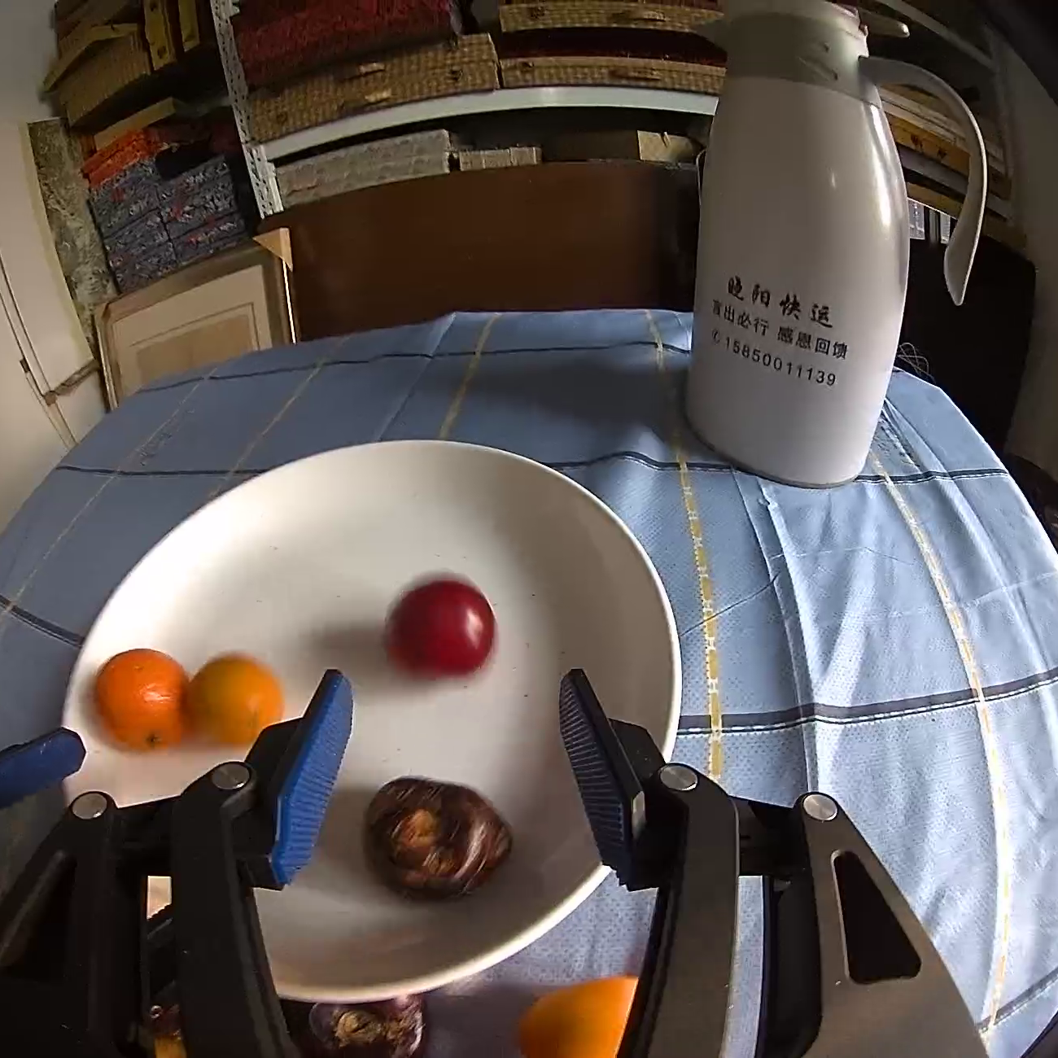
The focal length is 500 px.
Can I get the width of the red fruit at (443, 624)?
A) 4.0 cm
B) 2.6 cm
A) 4.0 cm
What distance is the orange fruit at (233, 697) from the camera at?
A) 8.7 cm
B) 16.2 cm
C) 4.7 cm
B) 16.2 cm
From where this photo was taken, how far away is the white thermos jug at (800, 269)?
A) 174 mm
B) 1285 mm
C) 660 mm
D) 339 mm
A) 174 mm
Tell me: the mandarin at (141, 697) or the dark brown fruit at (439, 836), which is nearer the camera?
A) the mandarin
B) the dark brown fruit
B) the dark brown fruit
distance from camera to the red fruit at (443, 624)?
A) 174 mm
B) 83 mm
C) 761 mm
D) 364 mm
A) 174 mm
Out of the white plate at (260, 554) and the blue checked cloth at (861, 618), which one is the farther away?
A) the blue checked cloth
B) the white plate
B) the white plate
